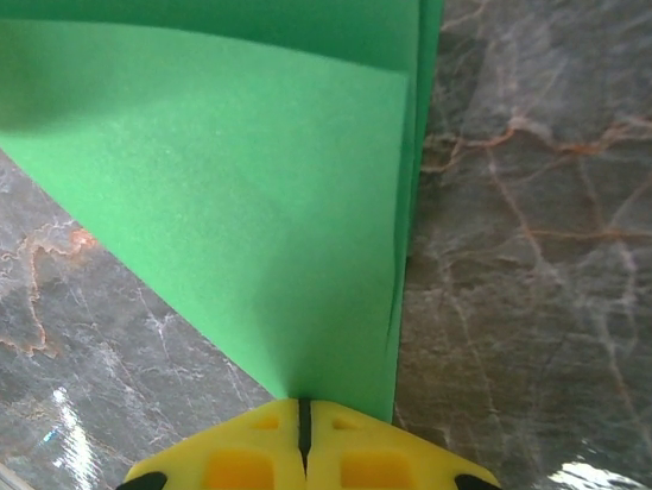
the surface at (481, 41) camera depth - 5.1 centimetres.
the grey table at (544, 202) distance from viewpoint - 5.5 centimetres.
the folded green paper at (223, 178) distance to camera - 7.4 centimetres.
